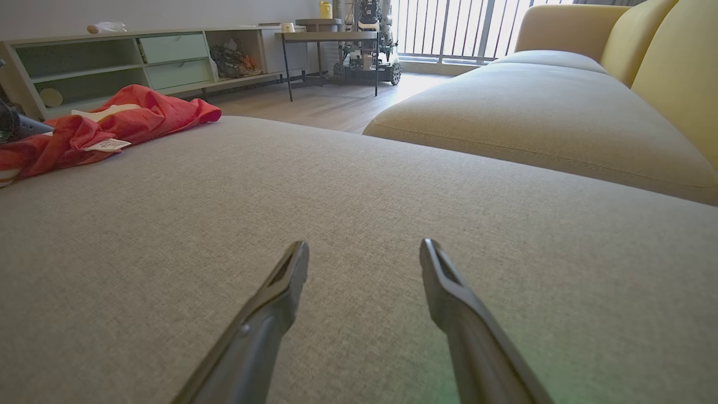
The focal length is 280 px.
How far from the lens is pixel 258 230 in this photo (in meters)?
0.163

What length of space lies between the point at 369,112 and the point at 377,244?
72.86 inches

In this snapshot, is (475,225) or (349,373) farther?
(475,225)

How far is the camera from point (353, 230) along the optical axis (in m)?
0.161

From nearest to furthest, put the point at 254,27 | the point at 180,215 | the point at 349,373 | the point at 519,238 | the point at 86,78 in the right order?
1. the point at 349,373
2. the point at 519,238
3. the point at 180,215
4. the point at 86,78
5. the point at 254,27

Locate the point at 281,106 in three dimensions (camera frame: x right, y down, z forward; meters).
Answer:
(-0.572, -0.709, 2.078)

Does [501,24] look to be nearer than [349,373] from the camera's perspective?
No

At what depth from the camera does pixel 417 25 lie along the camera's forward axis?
350.1 centimetres

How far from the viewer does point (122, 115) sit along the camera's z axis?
0.965ft

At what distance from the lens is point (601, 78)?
36.57 inches

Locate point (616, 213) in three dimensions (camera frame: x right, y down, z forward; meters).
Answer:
(0.162, 0.007, 0.172)

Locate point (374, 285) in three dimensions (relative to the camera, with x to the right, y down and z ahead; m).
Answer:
(0.007, 0.038, 0.126)

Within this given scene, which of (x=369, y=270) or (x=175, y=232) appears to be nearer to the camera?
(x=369, y=270)

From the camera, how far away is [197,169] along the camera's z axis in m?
0.242

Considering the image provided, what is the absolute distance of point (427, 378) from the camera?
3.62 inches

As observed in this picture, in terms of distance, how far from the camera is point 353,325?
109 mm

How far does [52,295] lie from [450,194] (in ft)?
0.749

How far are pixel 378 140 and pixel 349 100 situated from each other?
2.064 m

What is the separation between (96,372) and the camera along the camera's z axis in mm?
97

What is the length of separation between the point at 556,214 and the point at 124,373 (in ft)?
0.743

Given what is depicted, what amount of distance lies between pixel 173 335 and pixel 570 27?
2742 millimetres

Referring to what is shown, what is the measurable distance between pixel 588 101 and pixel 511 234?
2.224 feet

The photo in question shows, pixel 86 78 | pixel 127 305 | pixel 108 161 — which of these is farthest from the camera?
pixel 86 78
